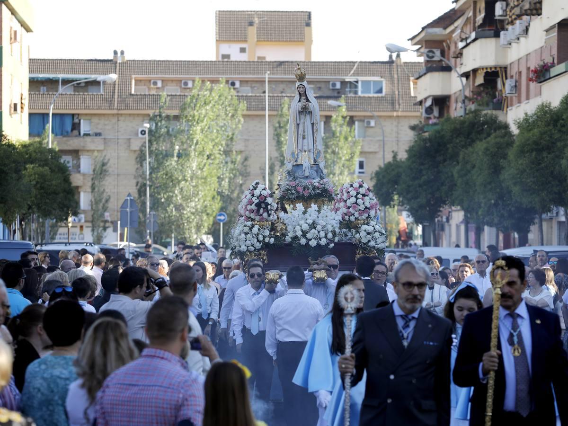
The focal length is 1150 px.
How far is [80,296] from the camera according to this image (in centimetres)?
1030

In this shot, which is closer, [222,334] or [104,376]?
[104,376]

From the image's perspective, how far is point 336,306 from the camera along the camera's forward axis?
28.3ft

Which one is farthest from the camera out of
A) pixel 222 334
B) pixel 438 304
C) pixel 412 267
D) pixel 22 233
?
pixel 22 233

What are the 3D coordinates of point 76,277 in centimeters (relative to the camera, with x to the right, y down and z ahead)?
(-206, 64, 1141)

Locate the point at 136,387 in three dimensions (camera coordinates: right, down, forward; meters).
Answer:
(-0.69, 0.81, 5.35)

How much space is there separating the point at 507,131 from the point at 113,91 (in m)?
42.6

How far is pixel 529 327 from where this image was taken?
22.4 feet

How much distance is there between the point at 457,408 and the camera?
8854mm

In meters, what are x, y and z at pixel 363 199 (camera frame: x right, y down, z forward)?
(1.34, -0.23, 19.36)

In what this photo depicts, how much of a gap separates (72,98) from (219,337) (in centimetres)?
6319

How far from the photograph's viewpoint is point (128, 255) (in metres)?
27.9

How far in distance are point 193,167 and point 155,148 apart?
320cm

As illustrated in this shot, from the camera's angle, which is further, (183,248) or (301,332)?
(183,248)

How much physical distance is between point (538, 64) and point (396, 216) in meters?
32.4

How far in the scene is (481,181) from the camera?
39466 mm

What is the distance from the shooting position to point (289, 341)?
446 inches

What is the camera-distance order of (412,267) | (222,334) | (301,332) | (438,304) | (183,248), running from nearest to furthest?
(412,267) < (301,332) < (438,304) < (222,334) < (183,248)

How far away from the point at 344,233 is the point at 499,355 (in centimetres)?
1248

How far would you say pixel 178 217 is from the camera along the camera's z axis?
6636 cm

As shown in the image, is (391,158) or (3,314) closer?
(3,314)

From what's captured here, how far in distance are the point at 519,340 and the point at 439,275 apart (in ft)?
37.5

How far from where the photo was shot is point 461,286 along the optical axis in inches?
377
